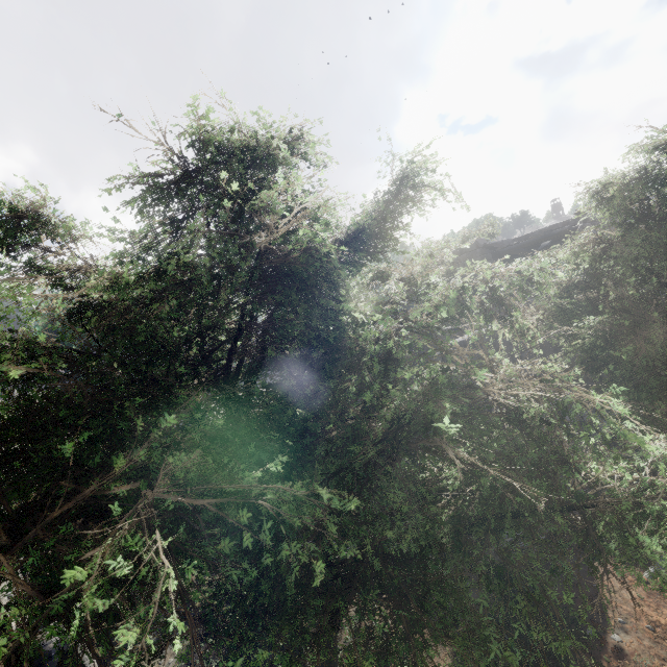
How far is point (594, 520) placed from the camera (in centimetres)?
270

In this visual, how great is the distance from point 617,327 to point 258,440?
6.59 metres

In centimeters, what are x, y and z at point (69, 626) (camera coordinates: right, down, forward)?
(-97, 107, 122)

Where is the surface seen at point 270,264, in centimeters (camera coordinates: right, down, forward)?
(-62, -68, 327)

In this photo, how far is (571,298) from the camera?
7.54 metres

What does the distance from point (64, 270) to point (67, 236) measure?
811mm

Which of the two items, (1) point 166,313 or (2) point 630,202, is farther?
(2) point 630,202

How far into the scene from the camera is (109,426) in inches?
101

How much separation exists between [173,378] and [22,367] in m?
1.36

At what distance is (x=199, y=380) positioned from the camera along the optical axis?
160 inches

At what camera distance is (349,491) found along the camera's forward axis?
7.98 ft

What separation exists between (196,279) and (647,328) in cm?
652

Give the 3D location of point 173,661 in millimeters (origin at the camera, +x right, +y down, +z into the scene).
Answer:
(-3502, 7175, 7301)

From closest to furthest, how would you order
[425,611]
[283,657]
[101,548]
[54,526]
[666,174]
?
[101,548] < [54,526] < [283,657] < [425,611] < [666,174]

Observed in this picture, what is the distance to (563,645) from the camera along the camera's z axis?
242cm

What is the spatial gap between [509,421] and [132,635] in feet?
8.35

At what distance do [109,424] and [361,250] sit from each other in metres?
3.43

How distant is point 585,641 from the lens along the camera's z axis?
6066 millimetres

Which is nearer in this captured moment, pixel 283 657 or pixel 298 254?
pixel 283 657

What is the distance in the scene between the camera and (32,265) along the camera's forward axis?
4.55m

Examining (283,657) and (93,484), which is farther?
(283,657)

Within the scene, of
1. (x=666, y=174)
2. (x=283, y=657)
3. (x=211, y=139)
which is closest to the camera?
(x=283, y=657)

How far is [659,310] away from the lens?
16.7 ft
